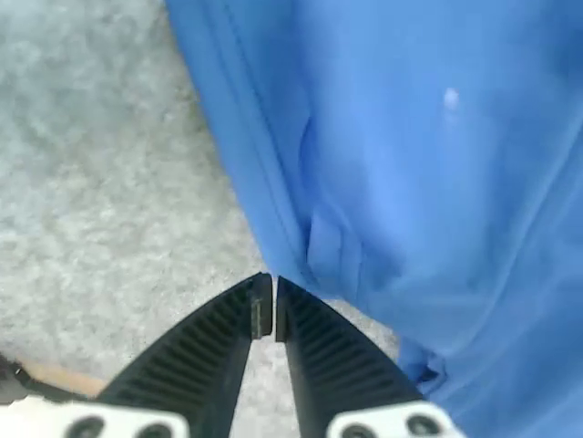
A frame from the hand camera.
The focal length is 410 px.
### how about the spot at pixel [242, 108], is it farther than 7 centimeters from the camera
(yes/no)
Yes.

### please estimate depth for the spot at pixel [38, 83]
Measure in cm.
Roughly 12.1 centimeters.

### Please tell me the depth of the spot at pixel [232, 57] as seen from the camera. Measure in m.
Roughly 0.110 meters.

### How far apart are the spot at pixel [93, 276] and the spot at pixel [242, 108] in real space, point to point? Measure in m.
Roughly 0.104 meters.

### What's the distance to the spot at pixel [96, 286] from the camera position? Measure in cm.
Roughly 17.4 centimeters.

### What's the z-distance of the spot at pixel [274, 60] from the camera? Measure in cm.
Roughly 11.0 centimeters.

